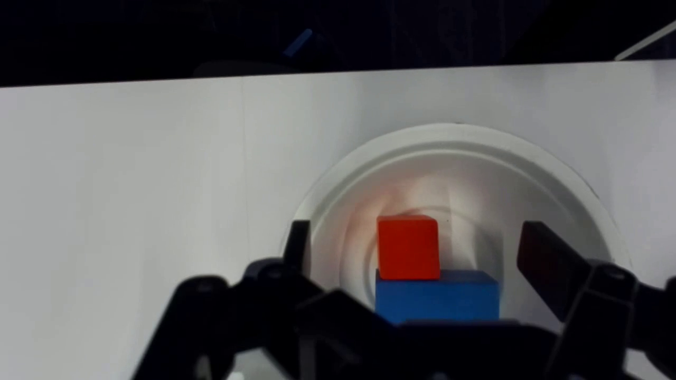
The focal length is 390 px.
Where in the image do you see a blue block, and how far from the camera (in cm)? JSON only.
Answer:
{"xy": [437, 298], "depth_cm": 19.4}

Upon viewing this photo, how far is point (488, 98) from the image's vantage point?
0.229m

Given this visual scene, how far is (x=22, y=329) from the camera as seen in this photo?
0.851ft

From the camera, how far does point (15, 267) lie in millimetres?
260

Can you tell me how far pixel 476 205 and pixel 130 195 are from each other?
21.5 centimetres

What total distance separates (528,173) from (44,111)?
0.986 ft

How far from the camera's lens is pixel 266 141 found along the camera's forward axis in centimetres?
24.1

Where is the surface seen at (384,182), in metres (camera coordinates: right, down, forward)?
(0.024, -0.004, 0.214)

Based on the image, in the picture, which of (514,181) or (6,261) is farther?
(6,261)

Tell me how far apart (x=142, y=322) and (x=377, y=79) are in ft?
0.704

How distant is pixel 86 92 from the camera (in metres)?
0.253

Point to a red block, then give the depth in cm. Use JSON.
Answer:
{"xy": [407, 248], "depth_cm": 19.7}

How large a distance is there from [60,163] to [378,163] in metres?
0.212

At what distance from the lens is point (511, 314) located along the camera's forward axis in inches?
8.43

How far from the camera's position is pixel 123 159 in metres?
0.251

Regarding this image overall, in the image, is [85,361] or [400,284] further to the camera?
[85,361]

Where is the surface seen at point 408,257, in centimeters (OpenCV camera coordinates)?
(3.4, 3.4, 19.6)

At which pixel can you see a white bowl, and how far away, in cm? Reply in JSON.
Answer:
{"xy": [448, 131], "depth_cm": 19.4}

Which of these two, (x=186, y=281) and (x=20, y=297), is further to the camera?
(x=20, y=297)

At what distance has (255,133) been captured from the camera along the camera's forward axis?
0.242 metres
